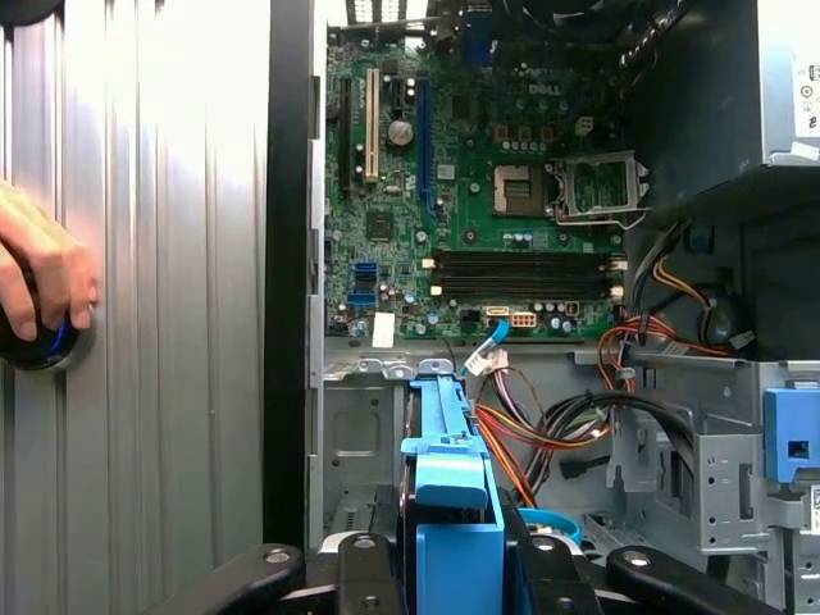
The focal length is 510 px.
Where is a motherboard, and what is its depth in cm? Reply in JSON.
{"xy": [484, 178], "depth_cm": 40.4}
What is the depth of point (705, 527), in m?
0.257
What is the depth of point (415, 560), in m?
0.124
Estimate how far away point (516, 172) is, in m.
0.405
